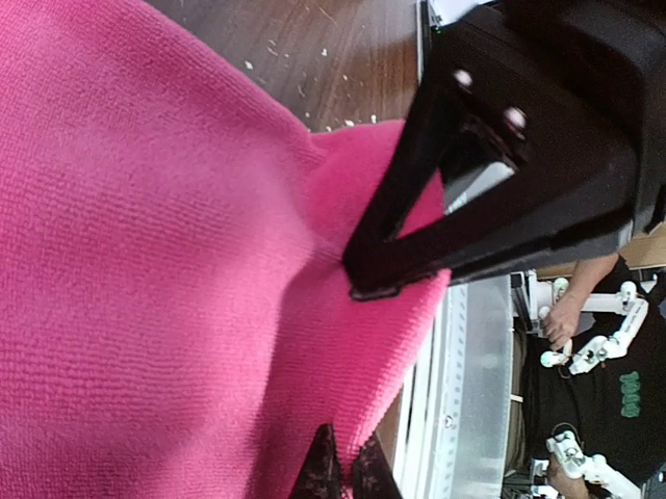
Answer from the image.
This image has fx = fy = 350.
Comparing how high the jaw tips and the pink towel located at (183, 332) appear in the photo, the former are lower.
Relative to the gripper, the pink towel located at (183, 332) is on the left.
